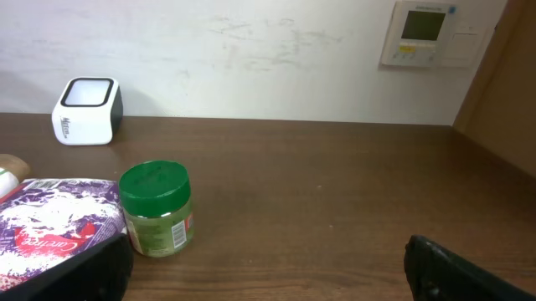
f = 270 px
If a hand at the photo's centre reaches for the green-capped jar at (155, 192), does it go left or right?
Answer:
left
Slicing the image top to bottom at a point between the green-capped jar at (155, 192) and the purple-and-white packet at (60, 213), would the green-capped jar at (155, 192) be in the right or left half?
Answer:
right
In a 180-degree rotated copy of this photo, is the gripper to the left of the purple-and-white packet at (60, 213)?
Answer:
yes
